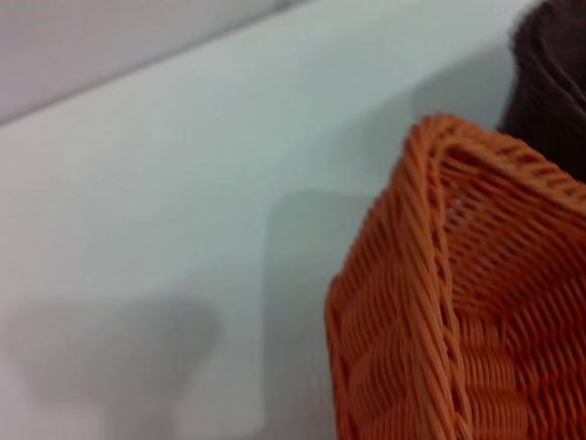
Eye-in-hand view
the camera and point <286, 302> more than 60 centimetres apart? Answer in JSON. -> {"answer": false}
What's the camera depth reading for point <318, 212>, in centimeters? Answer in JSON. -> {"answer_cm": 42.8}
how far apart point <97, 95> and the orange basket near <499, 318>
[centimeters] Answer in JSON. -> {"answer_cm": 31.9}
